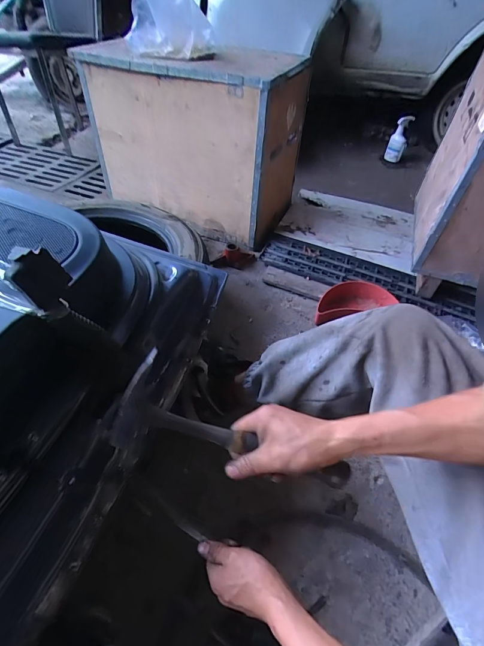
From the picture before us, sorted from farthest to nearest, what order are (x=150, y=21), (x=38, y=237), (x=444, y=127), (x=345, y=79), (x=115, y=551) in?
1. (x=444, y=127)
2. (x=345, y=79)
3. (x=150, y=21)
4. (x=115, y=551)
5. (x=38, y=237)

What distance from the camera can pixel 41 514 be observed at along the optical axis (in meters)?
0.46

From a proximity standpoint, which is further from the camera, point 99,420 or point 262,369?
point 262,369

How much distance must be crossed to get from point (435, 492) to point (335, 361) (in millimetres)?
219

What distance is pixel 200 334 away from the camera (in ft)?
2.14

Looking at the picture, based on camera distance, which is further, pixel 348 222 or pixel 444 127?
pixel 444 127

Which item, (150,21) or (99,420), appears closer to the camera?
(99,420)

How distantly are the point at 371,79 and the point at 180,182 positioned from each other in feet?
4.21

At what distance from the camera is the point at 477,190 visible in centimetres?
79.0

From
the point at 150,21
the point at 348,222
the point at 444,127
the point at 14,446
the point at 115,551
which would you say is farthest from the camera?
the point at 444,127

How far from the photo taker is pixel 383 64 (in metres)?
1.64

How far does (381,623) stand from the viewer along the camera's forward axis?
0.56 metres

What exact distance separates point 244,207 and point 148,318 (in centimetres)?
72.2

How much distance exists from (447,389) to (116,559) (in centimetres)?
58.9

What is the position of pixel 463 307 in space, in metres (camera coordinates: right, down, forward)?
(0.711, -0.049, 1.073)

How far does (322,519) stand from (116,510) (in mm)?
395

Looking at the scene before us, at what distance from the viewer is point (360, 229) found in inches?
52.49

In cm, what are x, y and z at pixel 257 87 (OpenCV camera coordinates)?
(4.0, -61.7, 87.7)

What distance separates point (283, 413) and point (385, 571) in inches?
18.58

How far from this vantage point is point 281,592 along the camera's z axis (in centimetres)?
37.1

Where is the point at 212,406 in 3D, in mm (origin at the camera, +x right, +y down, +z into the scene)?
(-62, 179, 717)

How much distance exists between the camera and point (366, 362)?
1.668 feet

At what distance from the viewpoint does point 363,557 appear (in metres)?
0.62
